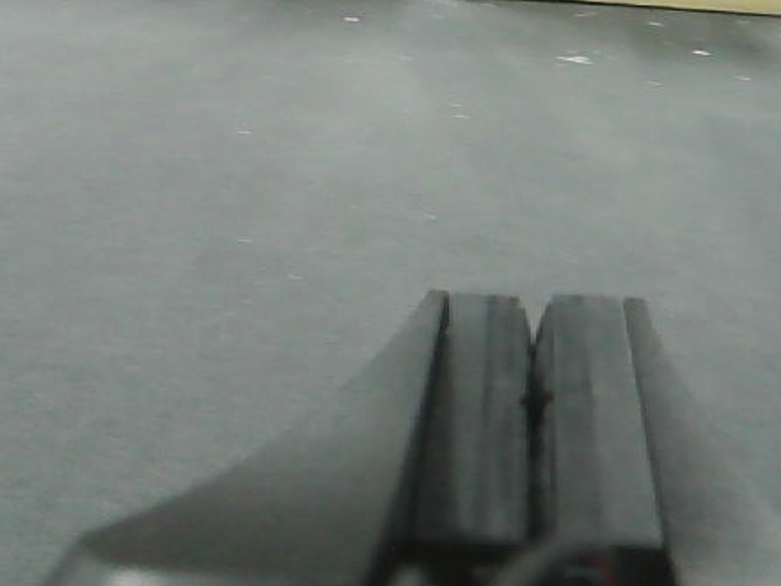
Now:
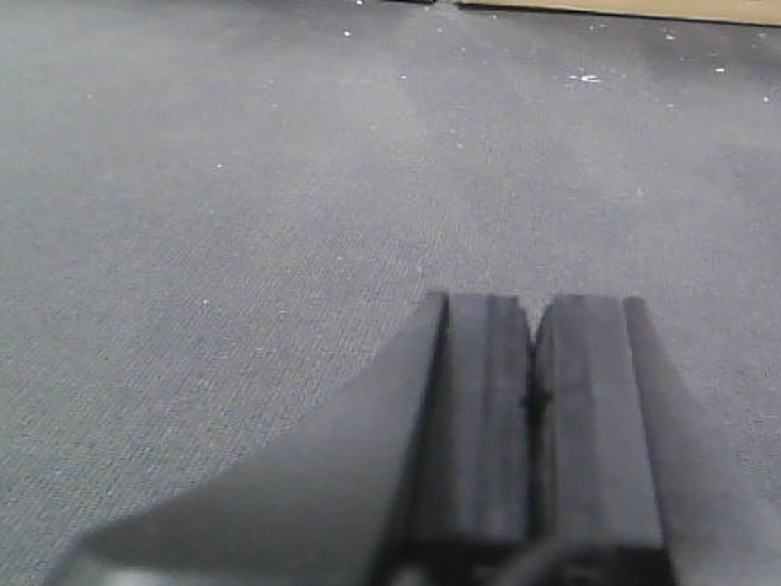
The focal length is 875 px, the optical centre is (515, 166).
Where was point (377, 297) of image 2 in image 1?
[396, 242]
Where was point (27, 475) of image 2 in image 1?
[108, 375]
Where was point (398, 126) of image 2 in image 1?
[404, 102]
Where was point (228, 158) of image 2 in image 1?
[251, 129]
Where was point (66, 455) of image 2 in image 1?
[139, 361]
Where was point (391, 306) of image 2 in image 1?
[409, 249]
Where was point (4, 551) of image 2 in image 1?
[96, 431]
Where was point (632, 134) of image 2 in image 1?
[621, 109]
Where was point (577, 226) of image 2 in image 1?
[572, 186]
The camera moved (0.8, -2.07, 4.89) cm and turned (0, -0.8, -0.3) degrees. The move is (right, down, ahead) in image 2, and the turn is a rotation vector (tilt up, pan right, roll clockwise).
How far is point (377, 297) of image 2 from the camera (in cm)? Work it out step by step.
Same point in image 1: (396, 242)
Lens distortion: small
Corrected for the turn = (396, 242) rotated by (0, 0.8, 0.3) degrees = (408, 241)
Disparity in y = 241 - 297 = -56 px
Pixels from centre = 241 - 166 = 75 px
Depth = (focal length · move down - pixels from centre · move ahead) / disparity = (875 · (-2.07) - 75 · 4.89) / (-56) = (-1811.25 - 366.75) / (-56) = -2178 / (-56) = 38.9 cm
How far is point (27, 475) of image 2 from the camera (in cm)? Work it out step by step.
Same point in image 1: (108, 375)
Lens distortion: small
Corrected for the turn = (108, 375) rotated by (0, 0.8, 0.3) degrees = (122, 372)
Disparity in y = 372 - 475 = -103 px
Pixels from centre = 372 - 166 = 206 px
Depth = (focal length · move down - pixels from centre · move ahead) / disparity = (875 · (-2.07) - 206 · 4.89) / (-103) = (-1811.25 - 1007.34) / (-103) = -2818.59 / (-103) = 27.4 cm
